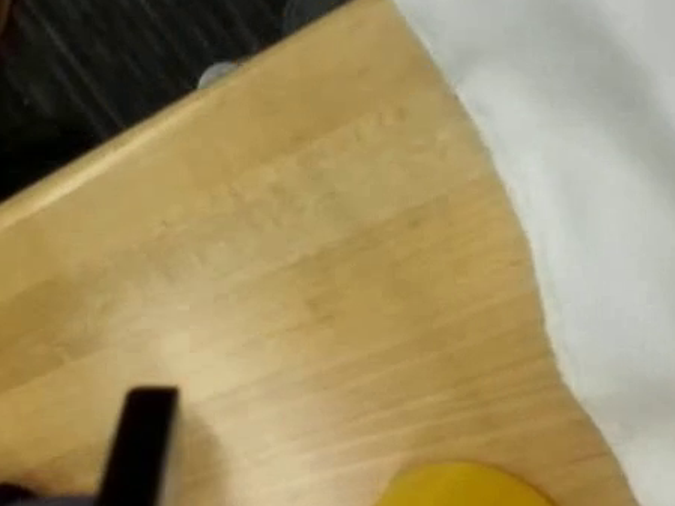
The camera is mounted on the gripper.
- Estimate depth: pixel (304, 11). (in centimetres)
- about 129.0 centimetres
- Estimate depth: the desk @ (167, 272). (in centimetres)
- about 31.3 centimetres
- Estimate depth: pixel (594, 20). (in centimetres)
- about 25.0 centimetres
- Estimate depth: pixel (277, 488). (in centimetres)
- about 32.1 centimetres
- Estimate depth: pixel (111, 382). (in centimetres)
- about 33.2 centimetres
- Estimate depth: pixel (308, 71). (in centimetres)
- about 28.1 centimetres
